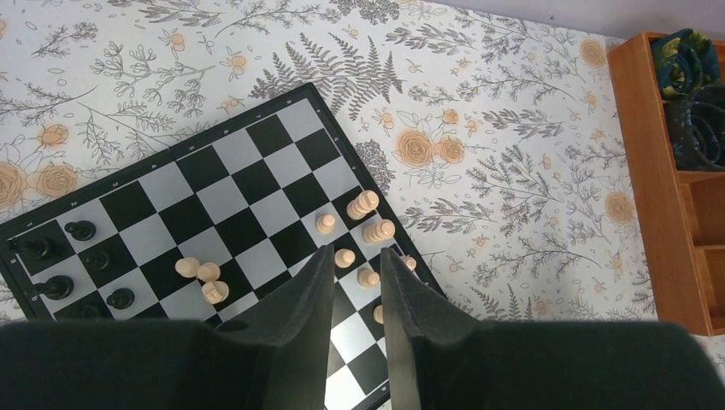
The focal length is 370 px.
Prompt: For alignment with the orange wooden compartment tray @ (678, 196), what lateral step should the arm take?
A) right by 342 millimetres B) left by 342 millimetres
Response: A) right by 342 millimetres

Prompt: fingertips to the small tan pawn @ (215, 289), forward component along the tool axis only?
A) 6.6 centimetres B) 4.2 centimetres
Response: B) 4.2 centimetres

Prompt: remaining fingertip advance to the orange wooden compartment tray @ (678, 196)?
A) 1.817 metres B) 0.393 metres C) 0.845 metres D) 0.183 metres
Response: D) 0.183 metres

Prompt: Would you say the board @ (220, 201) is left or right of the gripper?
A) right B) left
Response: B) left

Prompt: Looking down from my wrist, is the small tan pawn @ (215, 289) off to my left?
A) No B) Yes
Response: B) Yes

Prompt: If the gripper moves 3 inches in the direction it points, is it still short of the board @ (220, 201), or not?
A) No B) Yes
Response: B) Yes

